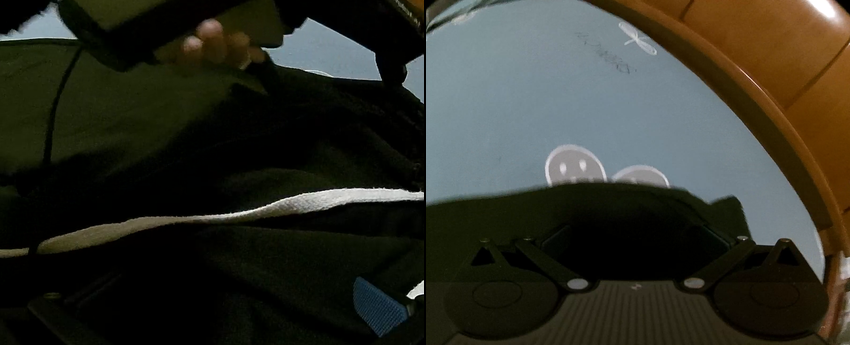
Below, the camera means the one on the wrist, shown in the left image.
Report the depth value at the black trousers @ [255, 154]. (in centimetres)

19.7 centimetres

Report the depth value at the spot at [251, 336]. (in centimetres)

11.5 centimetres

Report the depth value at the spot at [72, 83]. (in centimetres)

30.8 centimetres

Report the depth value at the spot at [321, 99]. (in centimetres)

24.5 centimetres

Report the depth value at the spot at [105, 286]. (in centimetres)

10.4 centimetres

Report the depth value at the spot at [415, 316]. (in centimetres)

7.0 centimetres

